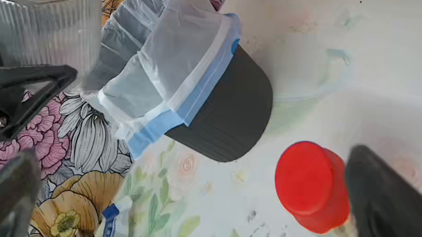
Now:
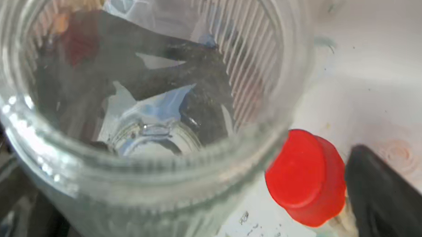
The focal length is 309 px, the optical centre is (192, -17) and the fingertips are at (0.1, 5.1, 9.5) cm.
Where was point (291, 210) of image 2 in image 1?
[299, 216]
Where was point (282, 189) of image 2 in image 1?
[291, 196]
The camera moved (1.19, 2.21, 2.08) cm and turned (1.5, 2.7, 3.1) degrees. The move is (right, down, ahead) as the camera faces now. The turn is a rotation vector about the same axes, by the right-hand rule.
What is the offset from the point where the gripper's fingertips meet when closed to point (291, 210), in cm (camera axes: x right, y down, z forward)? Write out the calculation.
In image 1: (299, 216)
Lens distortion: small
Corrected for the turn = (299, 216) rotated by (-1.5, -2.7, -3.1) degrees = (298, 219)
Parallax in y = 219 - 210 = 9 px, too small to triangulate
Estimated depth ≈ 26.5 cm
Right of the camera ≈ 8.6 cm
Down from the camera ≈ 18.1 cm
Offset = (right, down, depth) - fingertips = (8.6, 18.1, 26.5) - (0.1, 5.1, 9.5) = (8.5, 13.0, 17.0) cm
Between the fingers? no
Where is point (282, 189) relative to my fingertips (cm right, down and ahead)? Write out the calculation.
In image 1: (291, 196)
Lens distortion: small, but non-square pixels can throw off triangulation
Estimated depth ≈ 27.7 cm
Right of the camera ≈ 8.1 cm
Down from the camera ≈ 17.2 cm
Offset = (right, down, depth) - fingertips = (8.1, 17.2, 27.7) - (0.1, 5.1, 9.5) = (8.0, 12.1, 18.2) cm
Between the fingers? no
